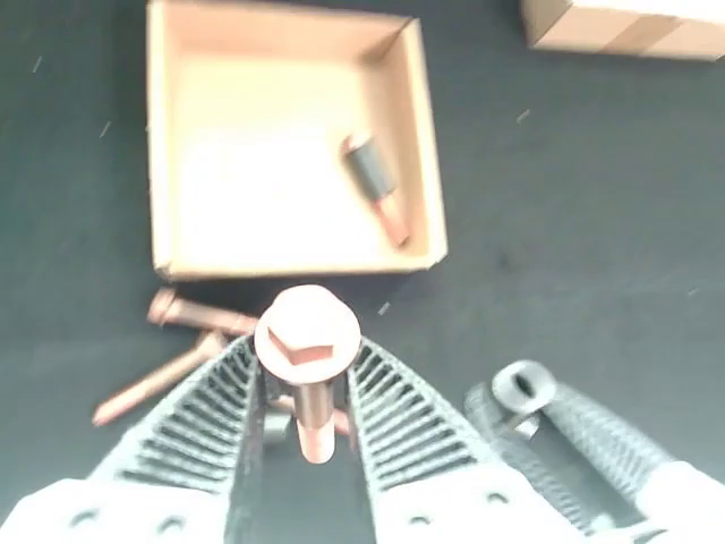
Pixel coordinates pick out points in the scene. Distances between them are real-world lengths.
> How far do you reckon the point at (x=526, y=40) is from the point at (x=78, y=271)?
The point at (x=78, y=271) lies at a distance from the point at (x=526, y=40) of about 12.7 inches.
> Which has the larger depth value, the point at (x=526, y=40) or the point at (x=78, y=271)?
For the point at (x=526, y=40) versus the point at (x=78, y=271), the deeper object is the point at (x=526, y=40).
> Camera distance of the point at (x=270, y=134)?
From the viewpoint of this photo, the point at (x=270, y=134) is 11.8 inches away.
